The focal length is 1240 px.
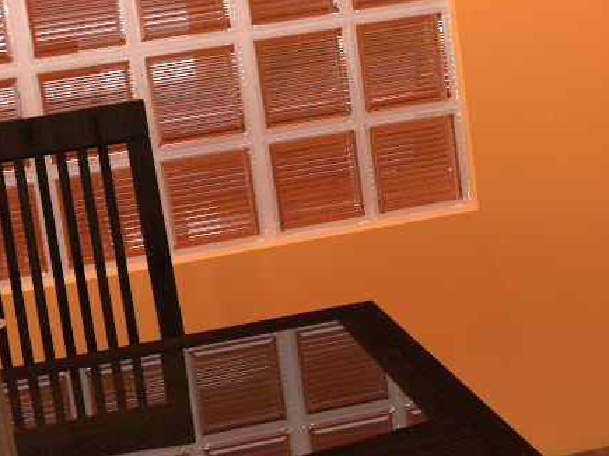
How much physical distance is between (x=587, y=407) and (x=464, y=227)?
41cm

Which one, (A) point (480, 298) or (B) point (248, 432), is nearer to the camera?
(B) point (248, 432)

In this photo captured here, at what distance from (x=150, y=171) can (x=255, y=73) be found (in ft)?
1.87

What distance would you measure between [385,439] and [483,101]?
1775mm

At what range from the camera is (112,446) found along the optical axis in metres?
1.03

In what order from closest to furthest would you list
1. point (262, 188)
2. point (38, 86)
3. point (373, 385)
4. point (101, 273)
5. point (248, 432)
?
point (248, 432) < point (373, 385) < point (101, 273) < point (38, 86) < point (262, 188)

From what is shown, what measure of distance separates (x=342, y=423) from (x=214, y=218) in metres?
1.09

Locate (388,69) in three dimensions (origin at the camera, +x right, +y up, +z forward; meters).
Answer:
(0.14, 0.27, 2.10)

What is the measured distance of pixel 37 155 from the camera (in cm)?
151

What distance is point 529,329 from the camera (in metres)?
2.23

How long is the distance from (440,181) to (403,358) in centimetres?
104

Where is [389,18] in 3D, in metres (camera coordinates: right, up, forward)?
(0.14, 0.35, 2.08)

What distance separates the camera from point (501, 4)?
2108 millimetres

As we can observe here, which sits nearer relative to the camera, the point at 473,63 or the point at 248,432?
the point at 248,432

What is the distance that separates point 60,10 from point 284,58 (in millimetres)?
379

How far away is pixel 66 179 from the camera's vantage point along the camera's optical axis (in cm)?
151

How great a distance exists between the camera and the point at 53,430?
1.09 metres

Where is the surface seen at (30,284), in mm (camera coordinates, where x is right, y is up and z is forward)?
(-454, -94, 2046)

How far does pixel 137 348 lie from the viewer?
1.28 metres

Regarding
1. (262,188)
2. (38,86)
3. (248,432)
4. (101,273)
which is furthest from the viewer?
(262,188)

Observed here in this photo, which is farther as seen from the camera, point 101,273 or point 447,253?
point 447,253

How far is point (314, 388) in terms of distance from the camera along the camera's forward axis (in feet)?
3.63

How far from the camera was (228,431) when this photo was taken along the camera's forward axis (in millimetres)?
1034
